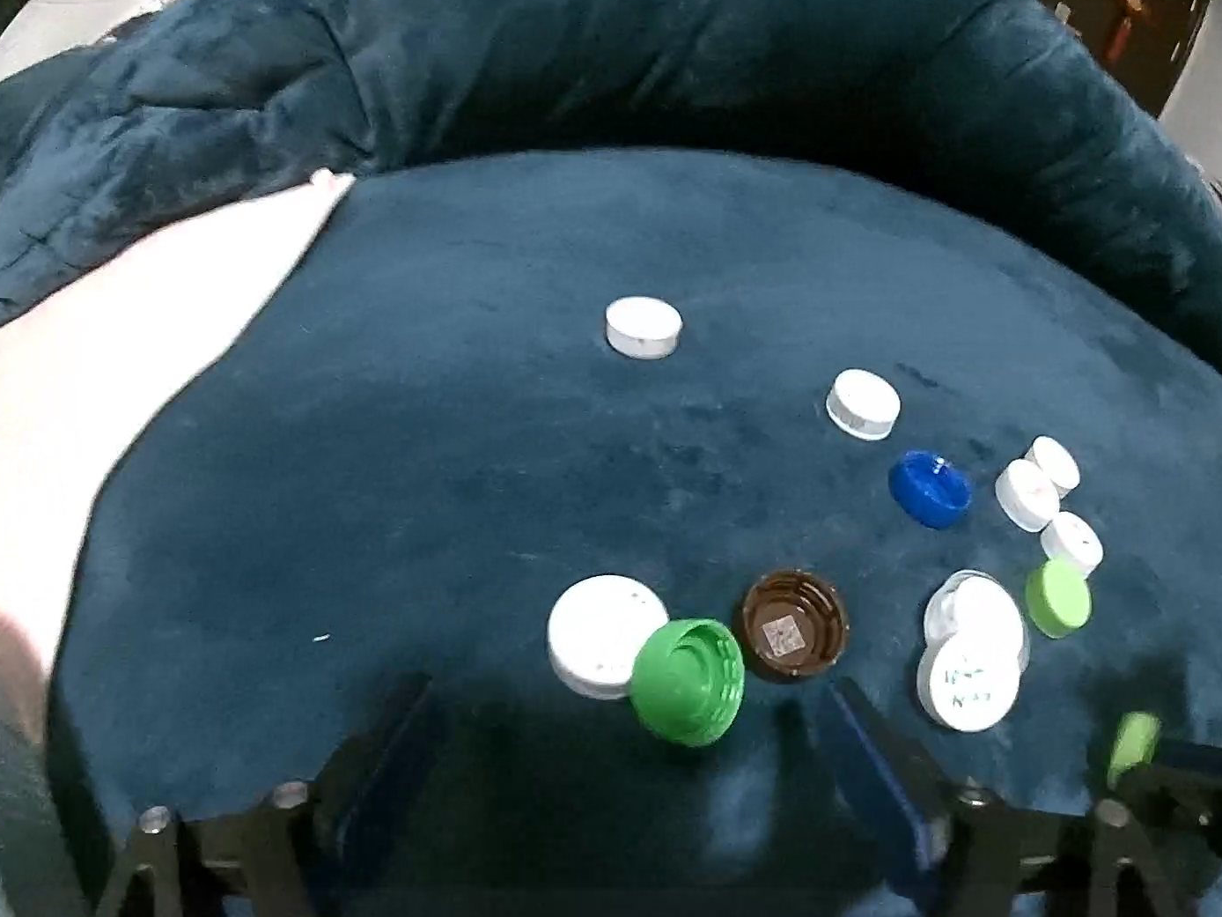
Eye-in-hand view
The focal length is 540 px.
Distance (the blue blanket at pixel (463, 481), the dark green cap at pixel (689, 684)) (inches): 3.7
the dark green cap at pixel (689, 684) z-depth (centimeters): 11.5
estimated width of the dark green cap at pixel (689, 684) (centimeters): 2.6
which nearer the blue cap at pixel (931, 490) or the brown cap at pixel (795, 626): brown cap
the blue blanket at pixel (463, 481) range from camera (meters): 0.160
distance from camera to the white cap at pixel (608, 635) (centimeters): 12.8
